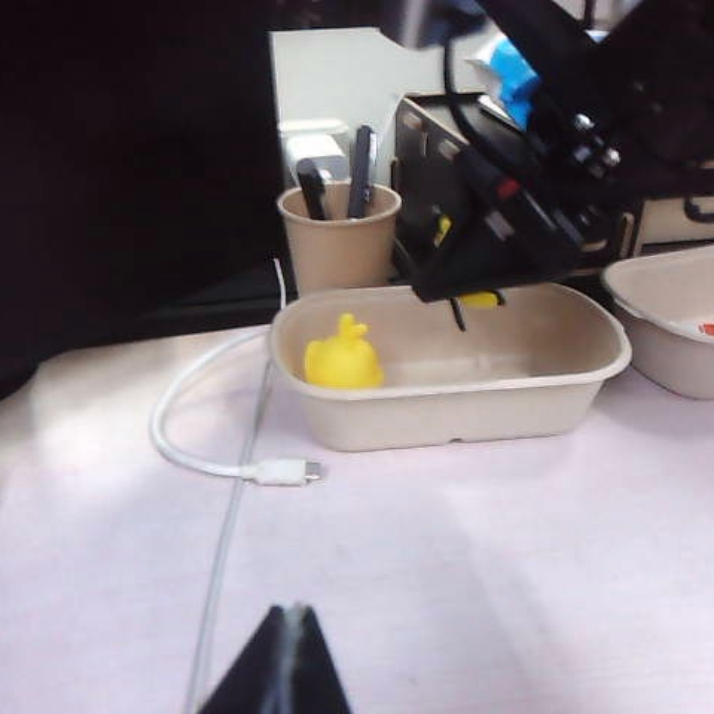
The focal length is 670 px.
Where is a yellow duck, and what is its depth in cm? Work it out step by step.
Location: (342, 360)
Edges: (305, 350), (374, 350)
Apparent span = 374 - 305 = 69 px
True span: about 3.7 cm
Depth = focal length * true span / apparent span = 670 * 3.7 / 69 = 35.9 cm
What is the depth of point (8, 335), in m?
0.327
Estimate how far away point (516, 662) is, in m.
0.246
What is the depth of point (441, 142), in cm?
43.8
